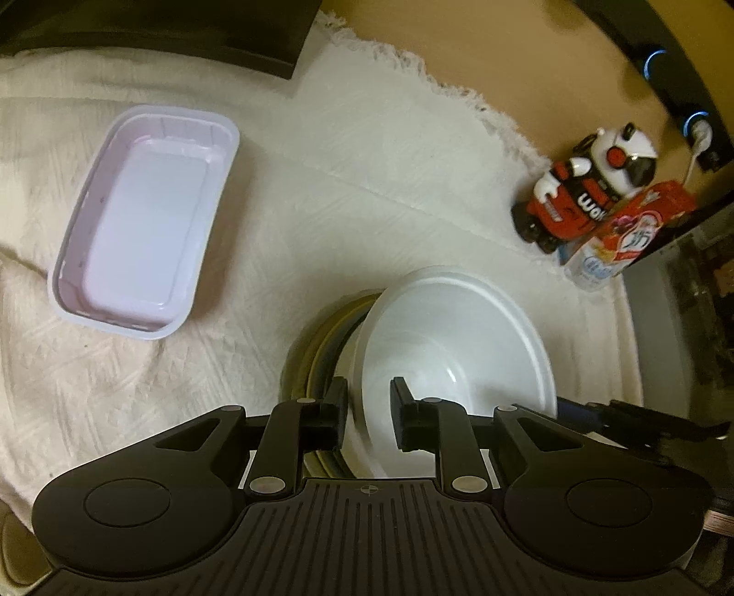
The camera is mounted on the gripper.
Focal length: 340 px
Question: What's the range from the camera to the white bowl at (454, 339), in cm?
Answer: 21.8 centimeters

Question: Which is closer to where the photo was taken from, the pale lilac rectangular tray at (142, 220) or the spot at (614, 116)?
Answer: the pale lilac rectangular tray at (142, 220)

Question: Can you tell if the spot at (225, 168) is closer to the camera than the spot at (526, 281)? Reply YES or NO.
Answer: YES

Question: Let me know the depth of the spot at (590, 326). (in cm)
Answer: 46.9 centimeters

Question: Quick one: the red carton at (629, 229) or the spot at (398, 335), which is farther out from the camera?
Answer: the red carton at (629, 229)

Question: What's the camera's distance to the spot at (190, 356), in cm?
Answer: 22.4 centimeters

Question: Please determine how far apart the white bowl at (454, 339) and the pale lilac rectangular tray at (142, 220) are. (in cm)
Answer: 24.4 centimeters

Question: Guess how far the spot at (623, 77) is from the lens. (in cm)
Answer: 29.5 centimeters

